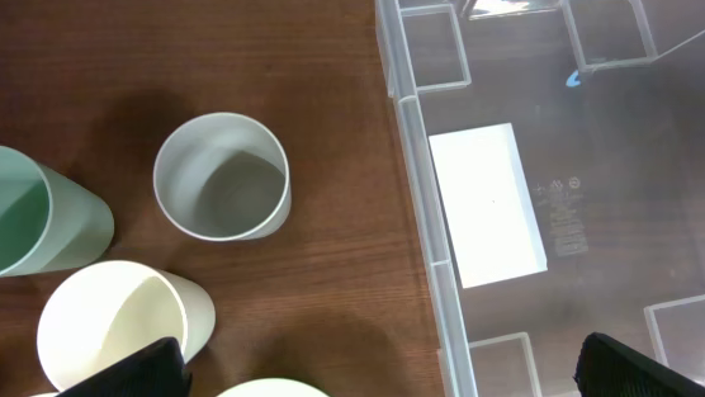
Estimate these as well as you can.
Q1. Figure out the distance from the fingertips to the green cup at 53,217. Give it in cm.
A1. 23.3 cm.

Q2. The gripper needs to line up with the white cup at 221,165; what side-to-side move does that take in cm?
A2. Left by 12.1 cm.

Q3. remaining gripper advance to the white cup at 221,165 in cm?
A3. 21.4 cm.

